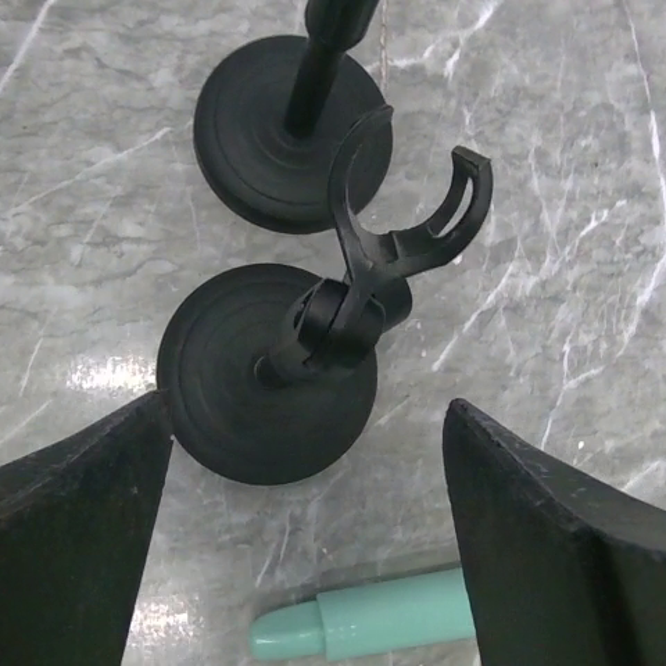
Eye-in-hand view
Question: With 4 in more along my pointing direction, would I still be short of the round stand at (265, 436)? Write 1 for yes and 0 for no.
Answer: 0

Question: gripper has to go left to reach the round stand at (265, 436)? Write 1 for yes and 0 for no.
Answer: 1

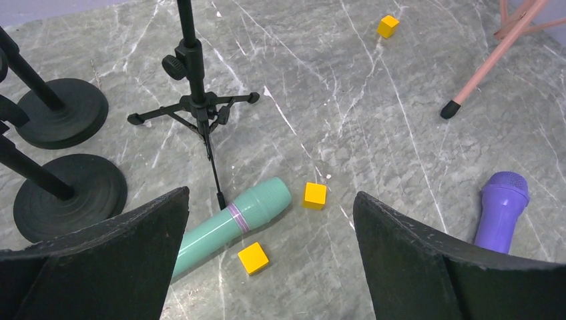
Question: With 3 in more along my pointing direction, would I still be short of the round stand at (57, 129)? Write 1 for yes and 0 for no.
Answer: 1

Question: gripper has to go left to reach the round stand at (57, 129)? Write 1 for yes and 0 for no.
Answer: 1

